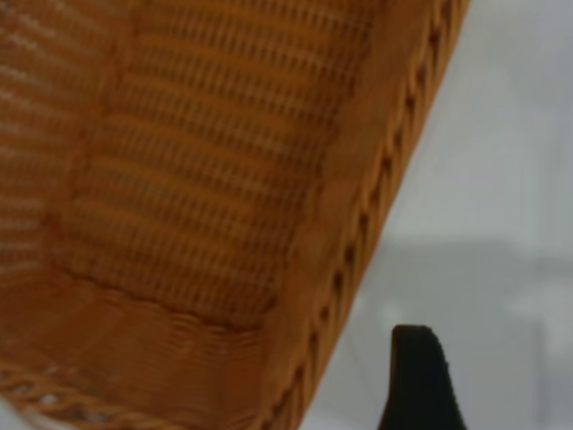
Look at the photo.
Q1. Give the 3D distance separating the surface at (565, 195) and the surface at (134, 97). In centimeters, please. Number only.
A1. 23.9

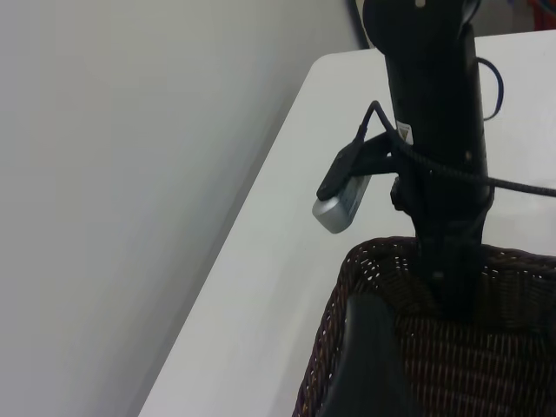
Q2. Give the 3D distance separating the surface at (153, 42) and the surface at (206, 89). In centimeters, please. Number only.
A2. 11.9

